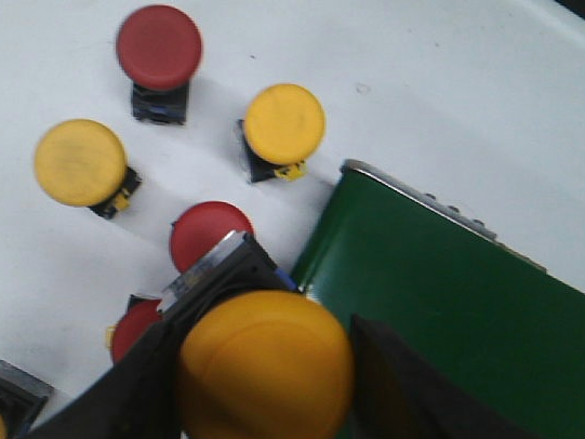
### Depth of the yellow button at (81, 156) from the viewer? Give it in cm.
23.0 cm or so.

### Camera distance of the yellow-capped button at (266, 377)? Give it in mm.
109 mm from the camera.

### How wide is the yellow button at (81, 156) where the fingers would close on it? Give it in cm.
Somewhere near 3.7 cm.

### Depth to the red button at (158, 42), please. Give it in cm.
Around 23.5 cm.

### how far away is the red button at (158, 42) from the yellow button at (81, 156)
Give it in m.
Around 0.060 m, point to point.

